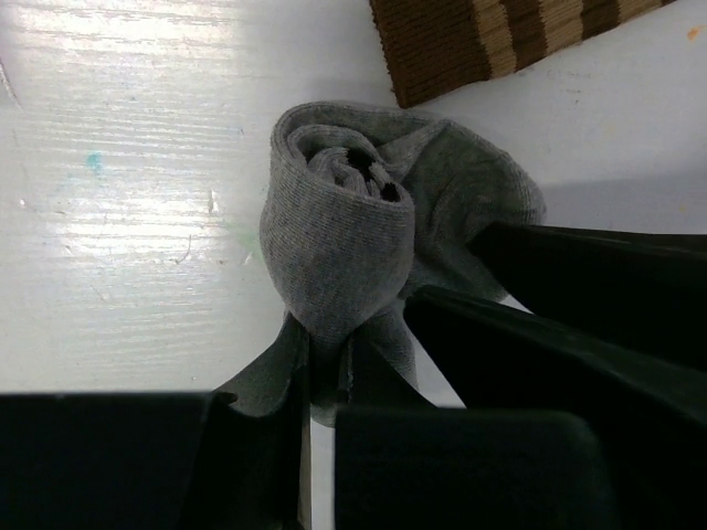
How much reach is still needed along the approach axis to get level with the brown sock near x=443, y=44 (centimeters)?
5.3 cm more.
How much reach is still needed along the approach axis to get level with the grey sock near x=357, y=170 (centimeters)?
1.9 cm more.
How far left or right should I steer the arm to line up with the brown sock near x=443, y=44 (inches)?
About 1.3 in right.
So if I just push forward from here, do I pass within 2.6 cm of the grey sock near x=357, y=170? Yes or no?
No
